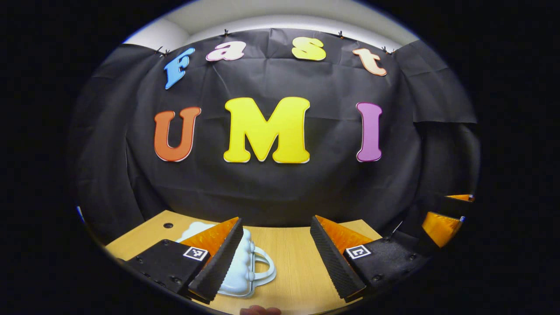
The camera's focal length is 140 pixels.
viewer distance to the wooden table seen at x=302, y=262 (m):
0.35
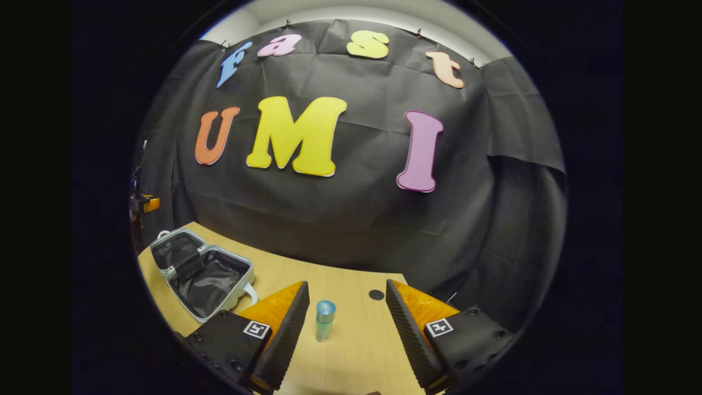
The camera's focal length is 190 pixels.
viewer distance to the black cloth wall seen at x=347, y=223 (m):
0.59
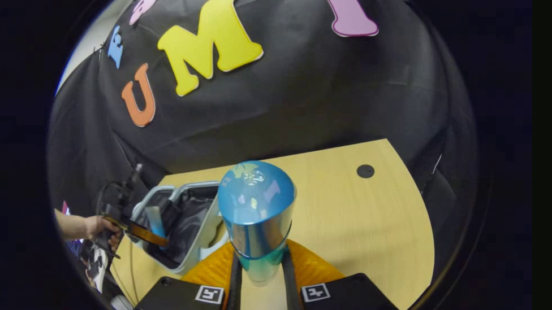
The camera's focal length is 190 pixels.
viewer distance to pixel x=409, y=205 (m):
0.29
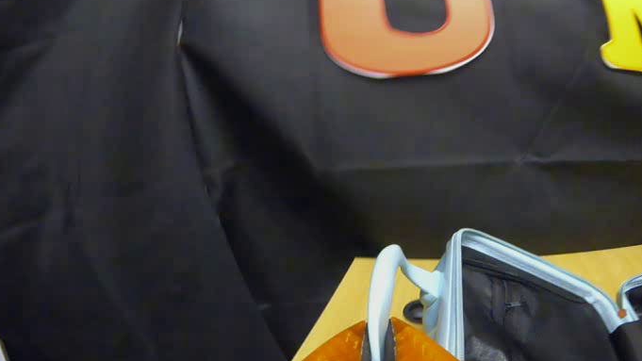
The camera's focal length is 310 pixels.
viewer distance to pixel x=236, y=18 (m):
0.45
